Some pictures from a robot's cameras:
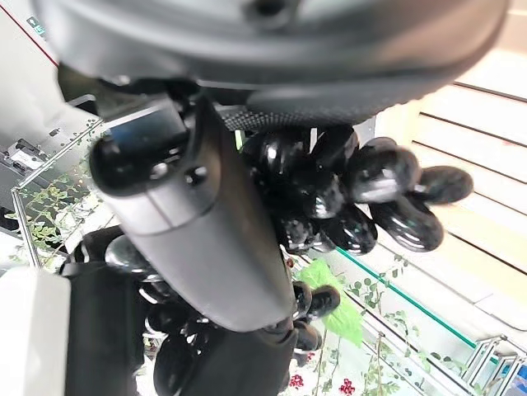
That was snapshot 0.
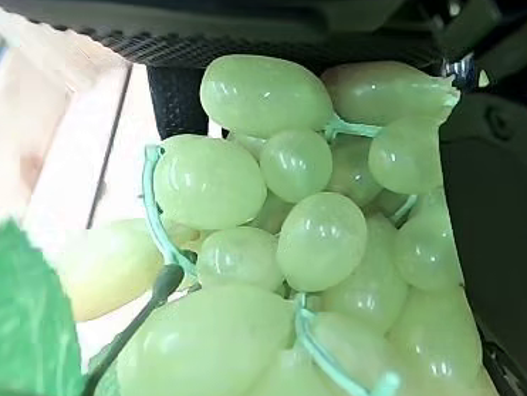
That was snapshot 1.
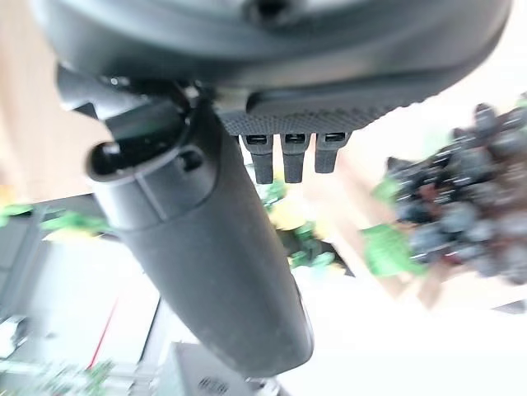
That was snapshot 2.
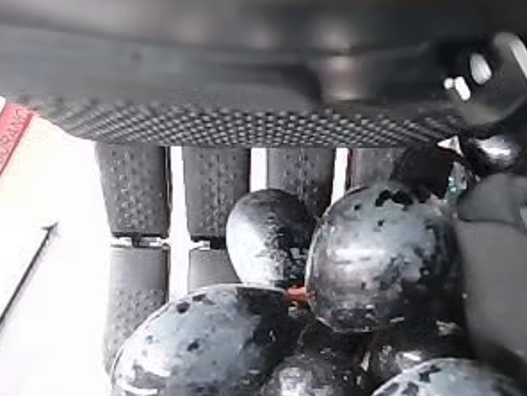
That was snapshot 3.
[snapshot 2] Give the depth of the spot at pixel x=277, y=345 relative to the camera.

3.1 inches.

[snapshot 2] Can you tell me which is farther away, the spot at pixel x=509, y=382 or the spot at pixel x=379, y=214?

The farther one is the spot at pixel x=509, y=382.

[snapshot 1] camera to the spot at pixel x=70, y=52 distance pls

Approximately 14.1 inches.

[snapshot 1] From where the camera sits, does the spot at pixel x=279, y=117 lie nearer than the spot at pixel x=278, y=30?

No

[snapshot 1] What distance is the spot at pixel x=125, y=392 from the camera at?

That's 3.1 inches.

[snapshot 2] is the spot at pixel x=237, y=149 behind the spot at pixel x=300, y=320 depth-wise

No

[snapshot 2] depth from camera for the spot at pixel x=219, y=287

I'd say 2.5 inches.

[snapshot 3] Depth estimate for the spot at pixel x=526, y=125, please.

2.6 inches from the camera.

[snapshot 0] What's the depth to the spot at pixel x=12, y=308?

The depth is 3.5 inches.

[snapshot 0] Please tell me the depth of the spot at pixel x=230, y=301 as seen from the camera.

It's about 3.0 inches away.

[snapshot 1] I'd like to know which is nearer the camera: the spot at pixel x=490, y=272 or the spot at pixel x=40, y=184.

The nearer one is the spot at pixel x=490, y=272.

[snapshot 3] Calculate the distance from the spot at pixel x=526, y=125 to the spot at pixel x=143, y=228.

~3.1 inches

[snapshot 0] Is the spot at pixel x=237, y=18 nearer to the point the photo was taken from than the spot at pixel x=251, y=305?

Yes

